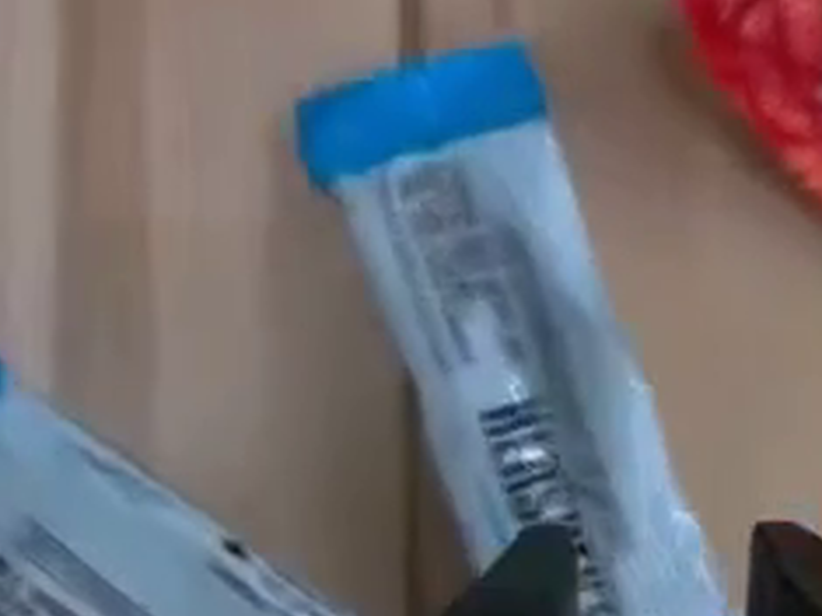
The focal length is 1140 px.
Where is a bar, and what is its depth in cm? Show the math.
Position in the image: (515, 400)
Endpoints: (423, 443), (636, 353)
Apparent size = sqrt((636 - 423)^2 + (443 - 353)^2) = 231 px
True size ≈ 2.9 cm
Depth = focal length * true size / apparent size = 1140 * 2.9 / 231 = 14.3 cm
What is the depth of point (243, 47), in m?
0.150
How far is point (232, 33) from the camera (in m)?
0.150
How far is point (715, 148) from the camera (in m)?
0.167
